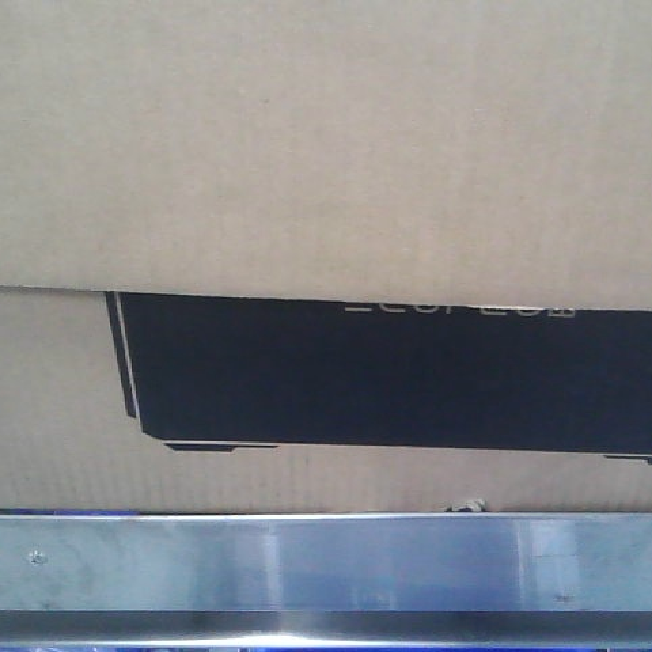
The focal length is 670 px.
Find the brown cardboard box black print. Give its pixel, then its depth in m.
(250, 302), 0.240 m
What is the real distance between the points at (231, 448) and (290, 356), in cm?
5.3
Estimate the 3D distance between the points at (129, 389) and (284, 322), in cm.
6.8
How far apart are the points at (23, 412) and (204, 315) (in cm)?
8.9
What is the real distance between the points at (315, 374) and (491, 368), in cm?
6.7
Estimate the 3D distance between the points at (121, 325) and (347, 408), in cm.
9.0
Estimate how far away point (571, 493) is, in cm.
29.0
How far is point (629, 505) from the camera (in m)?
0.292
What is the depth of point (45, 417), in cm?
26.7
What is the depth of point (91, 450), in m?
0.276
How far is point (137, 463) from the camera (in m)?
0.280
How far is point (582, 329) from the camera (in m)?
0.247
